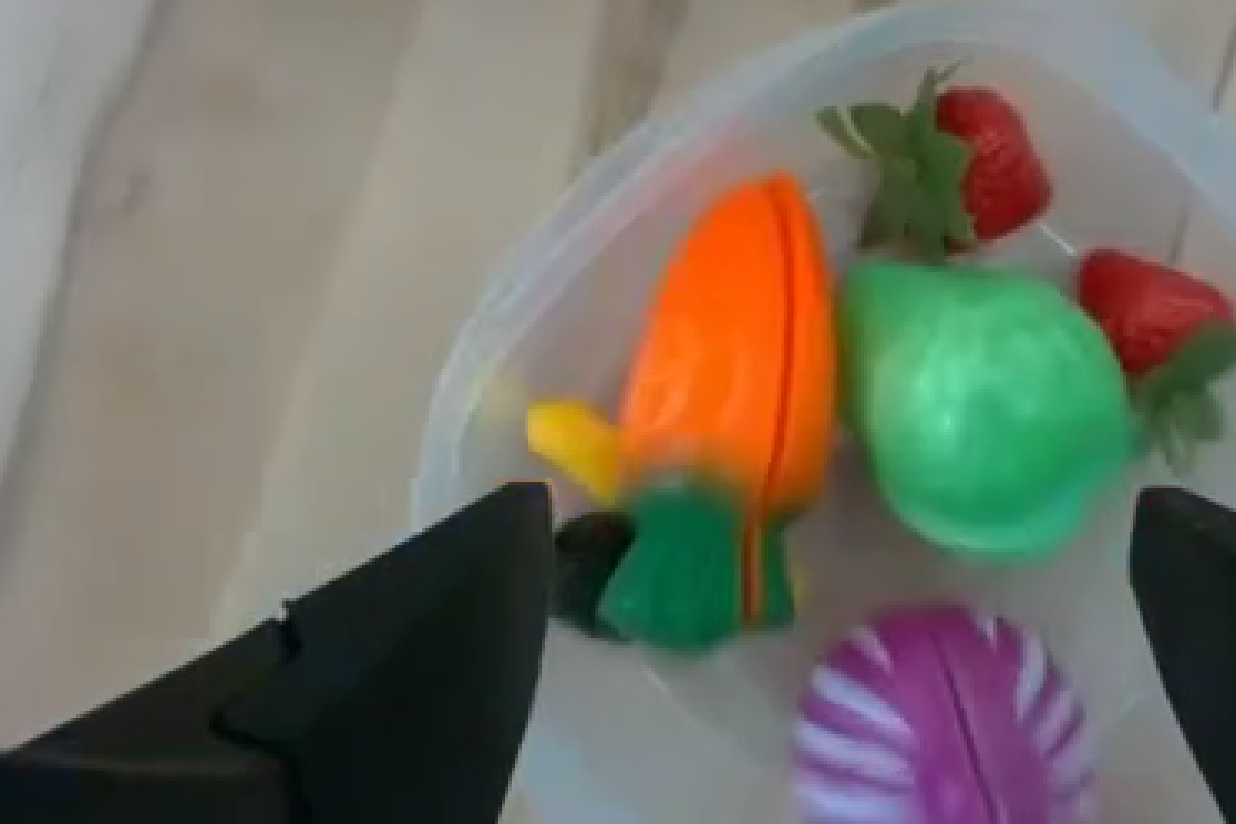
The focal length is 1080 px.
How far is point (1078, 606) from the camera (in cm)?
24.2
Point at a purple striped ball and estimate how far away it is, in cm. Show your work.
Location: (941, 755)
Edges: (795, 755), (1088, 755)
Size in the image = 1088 - 795 = 293 px
Real size ≈ 5.5 cm
Depth = focal length · real size / size in the image = 1080 · 5.5 / 293 = 20.3 cm
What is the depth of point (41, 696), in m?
0.226
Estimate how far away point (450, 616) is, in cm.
7.8
